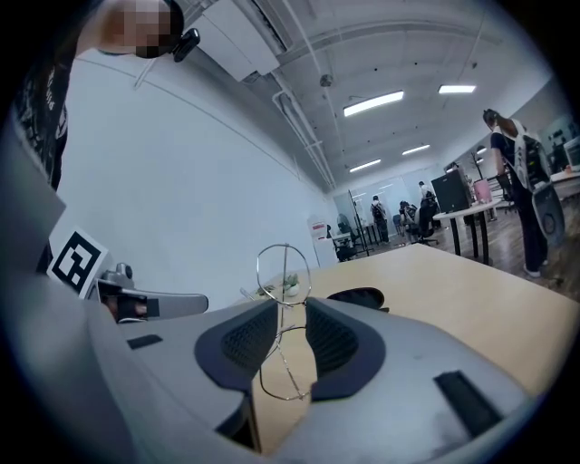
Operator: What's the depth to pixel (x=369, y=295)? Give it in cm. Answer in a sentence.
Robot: The depth of pixel (x=369, y=295) is 33.4 cm.
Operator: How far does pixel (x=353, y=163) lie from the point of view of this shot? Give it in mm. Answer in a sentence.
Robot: Seen from the camera, pixel (x=353, y=163) lies at a depth of 4738 mm.
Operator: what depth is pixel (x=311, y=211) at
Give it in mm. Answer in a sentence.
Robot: The estimated depth of pixel (x=311, y=211) from the camera is 2790 mm.
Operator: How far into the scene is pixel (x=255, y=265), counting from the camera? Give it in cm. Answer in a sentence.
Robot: Pixel (x=255, y=265) has a depth from the camera of 93.8 cm.
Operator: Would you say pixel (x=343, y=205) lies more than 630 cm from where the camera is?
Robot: no
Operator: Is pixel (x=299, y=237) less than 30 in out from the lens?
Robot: no
